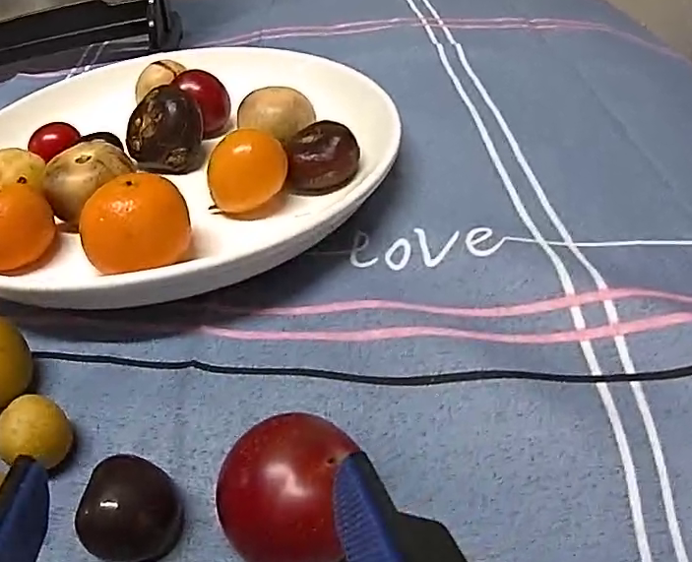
Tell me: the spot at pixel column 190, row 31 or the spot at pixel column 620, row 103, which is nearer the camera?
spot at pixel column 620, row 103
depth of the spot at pixel column 668, row 297
Use cm. Just the number.
21.5
Please compare the spot at pixel column 423, row 127 and the spot at pixel column 227, row 279 and say which is nearer to the camera.
spot at pixel column 227, row 279
Depth of the spot at pixel column 582, row 310 from the viewer in cm? Just the number.
21.5
What's the distance to the spot at pixel column 203, row 397 from the camera position in cm? Just the number.
19.6
Measure how far the spot at pixel column 582, row 310 and the spot at pixel column 668, row 297 are from each other. Use cm. Just the number.
4.0
